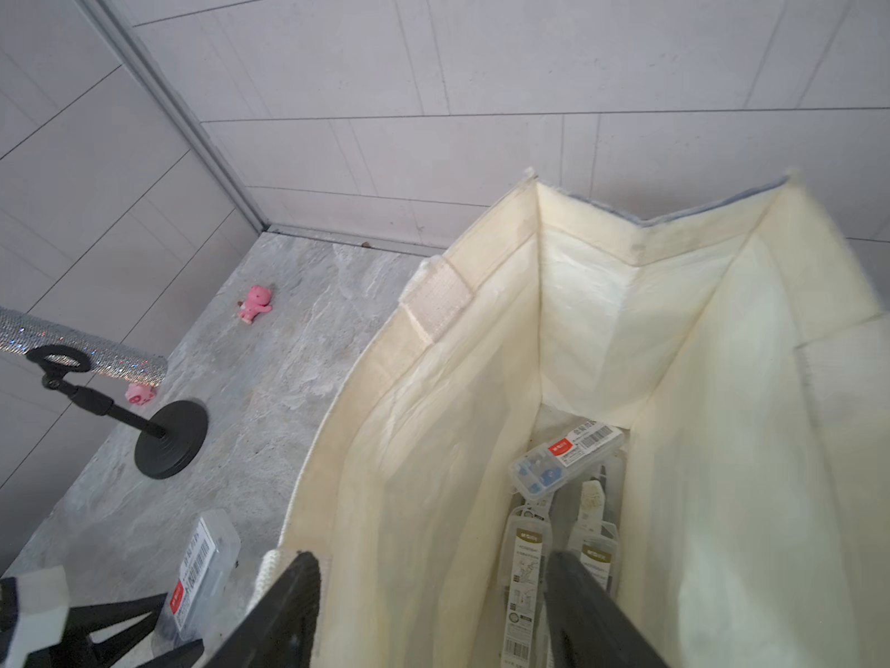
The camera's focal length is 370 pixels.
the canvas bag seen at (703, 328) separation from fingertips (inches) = 9.9
